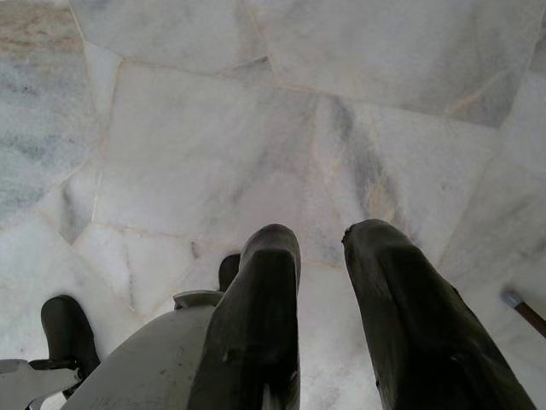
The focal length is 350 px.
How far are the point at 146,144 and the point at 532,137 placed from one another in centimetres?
75.4

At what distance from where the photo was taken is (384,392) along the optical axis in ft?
0.232

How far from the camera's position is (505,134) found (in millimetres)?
670

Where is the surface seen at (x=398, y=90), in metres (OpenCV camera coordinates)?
(0.245, -0.219, 0.669)

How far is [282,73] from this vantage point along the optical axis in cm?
66.0

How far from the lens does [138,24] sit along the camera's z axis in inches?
25.73

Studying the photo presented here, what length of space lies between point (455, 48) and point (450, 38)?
0.022 meters

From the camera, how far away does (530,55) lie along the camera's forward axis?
2.239 ft

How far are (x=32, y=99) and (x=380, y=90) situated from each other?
0.669m

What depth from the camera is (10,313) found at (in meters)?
0.630

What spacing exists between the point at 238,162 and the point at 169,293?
10.93 inches

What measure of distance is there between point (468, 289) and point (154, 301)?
59.7 cm

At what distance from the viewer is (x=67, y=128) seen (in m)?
0.645

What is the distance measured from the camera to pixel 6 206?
638 mm

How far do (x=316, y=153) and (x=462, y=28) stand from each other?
0.392 metres

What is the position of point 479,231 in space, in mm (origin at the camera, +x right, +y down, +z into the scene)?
(398, 58, 660)

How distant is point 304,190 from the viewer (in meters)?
0.653

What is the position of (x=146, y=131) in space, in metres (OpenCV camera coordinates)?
(-0.243, -0.135, 0.649)
